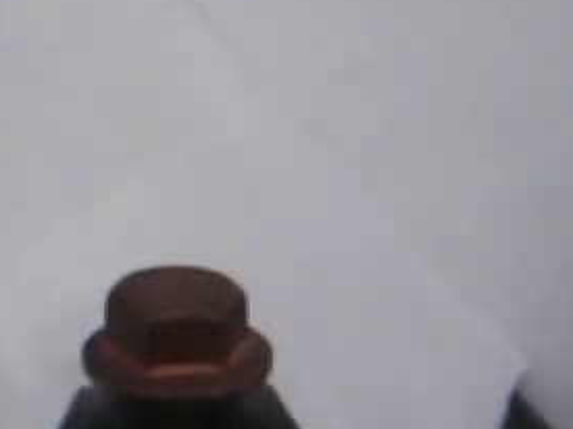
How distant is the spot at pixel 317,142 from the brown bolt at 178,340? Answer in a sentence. Measured point to point, the brown bolt at 178,340 and the spot at pixel 317,142 are 57.5 centimeters apart.
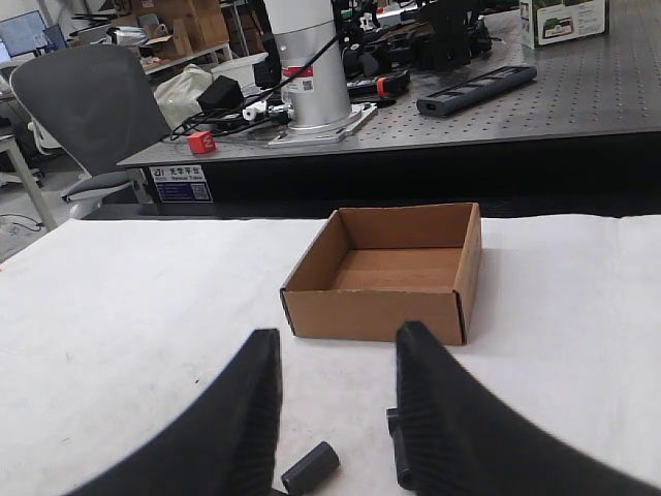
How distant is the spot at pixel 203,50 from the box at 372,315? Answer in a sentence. Measured point to point, the box at 372,315 and the spot at pixel 203,50 are 280.2 centimeters apart.
